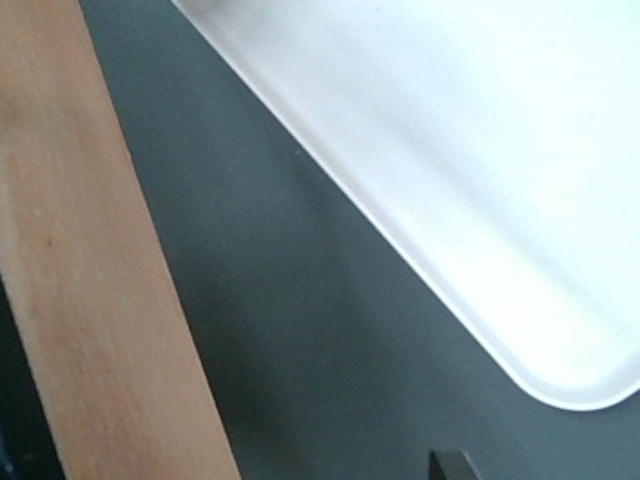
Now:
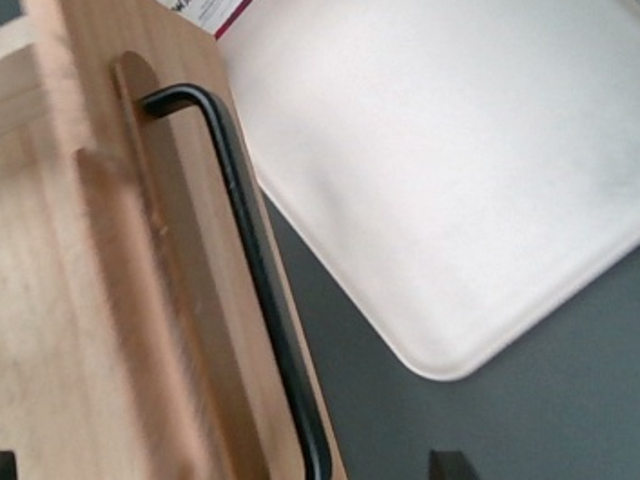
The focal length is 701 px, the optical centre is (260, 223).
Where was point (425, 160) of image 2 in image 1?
[541, 85]
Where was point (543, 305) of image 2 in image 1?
out of view
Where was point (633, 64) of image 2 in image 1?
out of view
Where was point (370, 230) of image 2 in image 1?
[462, 196]
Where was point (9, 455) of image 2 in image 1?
on the gripper
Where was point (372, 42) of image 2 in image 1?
out of view
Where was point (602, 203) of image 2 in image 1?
out of view
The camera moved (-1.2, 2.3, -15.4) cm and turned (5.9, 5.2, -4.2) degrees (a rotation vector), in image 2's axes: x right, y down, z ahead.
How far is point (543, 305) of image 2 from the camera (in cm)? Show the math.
In image 1: out of view, so can't triangulate
Depth by eye ~ 46.0 cm
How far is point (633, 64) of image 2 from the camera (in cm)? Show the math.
In image 1: out of view, so can't triangulate
Depth by eye ~ 43.7 cm
